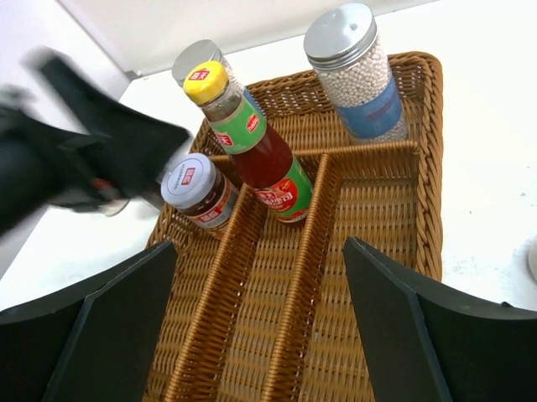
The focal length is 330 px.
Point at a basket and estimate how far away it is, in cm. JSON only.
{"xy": [260, 327], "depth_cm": 32.0}
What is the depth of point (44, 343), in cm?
6.3
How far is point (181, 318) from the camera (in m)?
0.364
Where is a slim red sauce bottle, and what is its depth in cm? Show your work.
Location: (267, 165)
Endpoints: (231, 157), (274, 129)
Apparent size = √((274 - 231)² + (157 - 129)²) = 51 px
Actual size ≈ 4.3 cm
Distance from the camera = focal length · actual size / apparent size = 330 · 4.3 / 51 = 27.8 cm
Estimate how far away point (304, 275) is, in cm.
28.0
